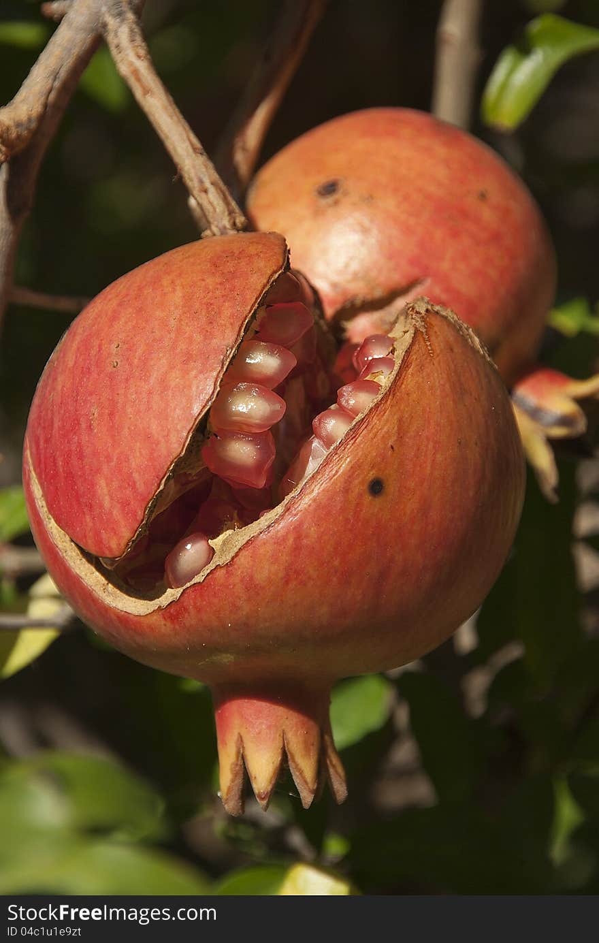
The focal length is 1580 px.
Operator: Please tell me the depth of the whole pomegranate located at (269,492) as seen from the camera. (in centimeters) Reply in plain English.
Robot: About 28.4 cm from the camera.
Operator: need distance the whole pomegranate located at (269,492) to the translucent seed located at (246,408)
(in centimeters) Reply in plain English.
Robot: They're about 1.9 cm apart.
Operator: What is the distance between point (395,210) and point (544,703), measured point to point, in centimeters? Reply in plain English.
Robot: Approximately 14.3 cm.
